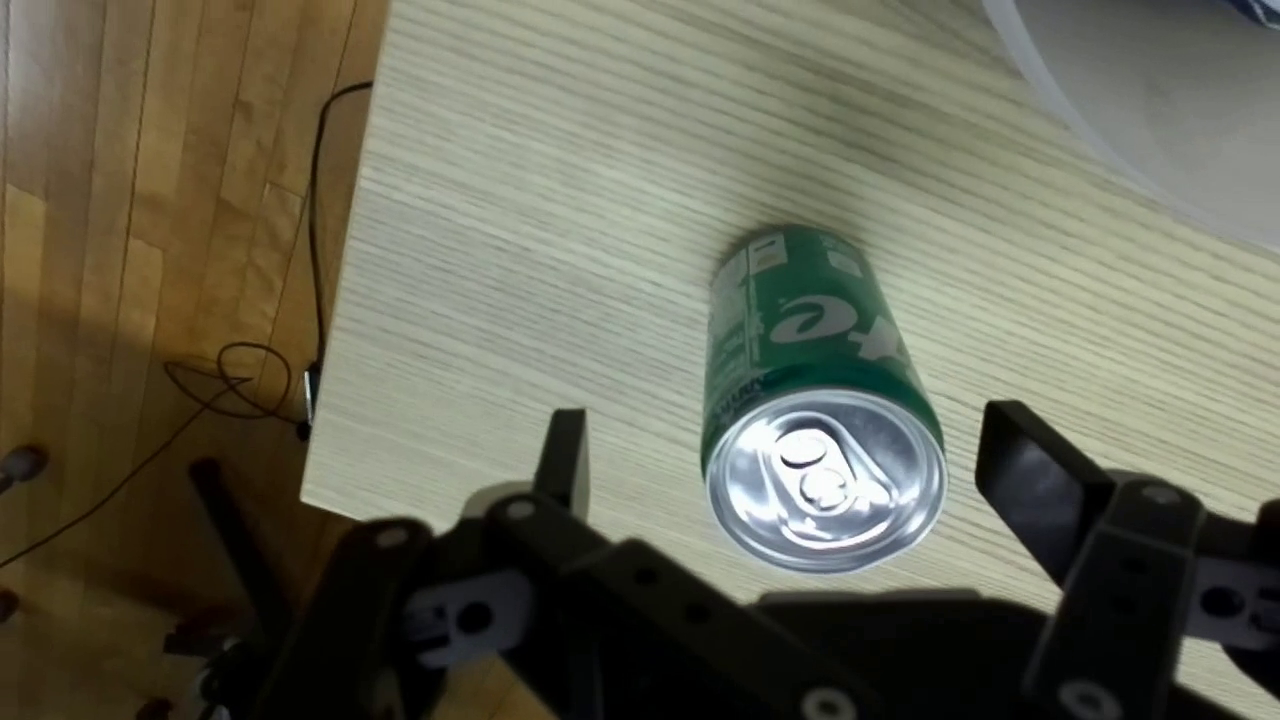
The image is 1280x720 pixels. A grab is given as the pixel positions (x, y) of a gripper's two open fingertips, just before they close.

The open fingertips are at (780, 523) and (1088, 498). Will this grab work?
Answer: No

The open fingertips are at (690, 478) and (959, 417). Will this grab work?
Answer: Yes

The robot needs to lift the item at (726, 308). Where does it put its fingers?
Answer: [[668, 438], [964, 387]]

